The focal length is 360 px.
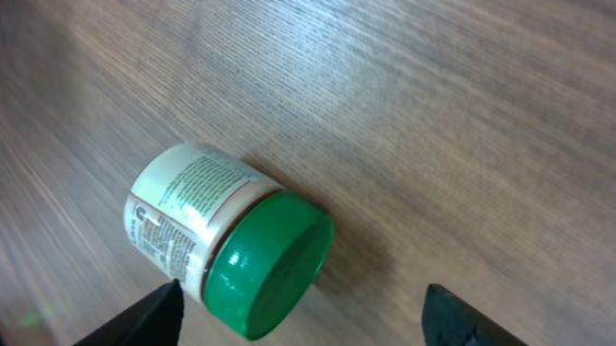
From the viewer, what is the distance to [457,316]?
0.074 meters

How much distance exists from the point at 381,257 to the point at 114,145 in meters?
0.217

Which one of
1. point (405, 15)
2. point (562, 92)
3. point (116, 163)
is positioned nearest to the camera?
point (562, 92)

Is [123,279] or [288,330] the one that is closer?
[288,330]

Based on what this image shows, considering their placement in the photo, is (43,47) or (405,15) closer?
(405,15)

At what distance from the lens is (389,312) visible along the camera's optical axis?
6.91 inches

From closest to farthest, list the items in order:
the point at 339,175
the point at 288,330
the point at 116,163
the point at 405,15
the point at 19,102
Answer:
the point at 405,15 < the point at 339,175 < the point at 288,330 < the point at 116,163 < the point at 19,102

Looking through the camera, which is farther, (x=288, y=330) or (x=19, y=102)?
(x=19, y=102)

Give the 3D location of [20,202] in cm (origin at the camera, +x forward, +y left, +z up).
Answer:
(34.7, 28.7, -2.9)

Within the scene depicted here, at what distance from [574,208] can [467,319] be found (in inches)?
3.86

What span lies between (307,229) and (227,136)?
0.098 metres

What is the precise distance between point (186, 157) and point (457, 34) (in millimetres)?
132

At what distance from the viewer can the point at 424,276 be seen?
0.166m

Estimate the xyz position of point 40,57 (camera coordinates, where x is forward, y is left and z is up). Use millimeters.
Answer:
(311, 241, 104)

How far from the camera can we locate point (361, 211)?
0.587ft

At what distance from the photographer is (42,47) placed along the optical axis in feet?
1.011

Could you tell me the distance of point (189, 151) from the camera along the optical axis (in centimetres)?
16.9

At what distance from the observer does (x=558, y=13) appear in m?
0.136

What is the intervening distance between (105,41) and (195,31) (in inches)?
3.69

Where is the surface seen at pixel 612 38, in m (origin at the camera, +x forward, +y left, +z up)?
(0.129, -0.110, 0.049)

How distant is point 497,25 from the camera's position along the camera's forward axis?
0.478ft

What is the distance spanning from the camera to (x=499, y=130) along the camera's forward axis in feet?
0.486

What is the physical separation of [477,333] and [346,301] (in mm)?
125
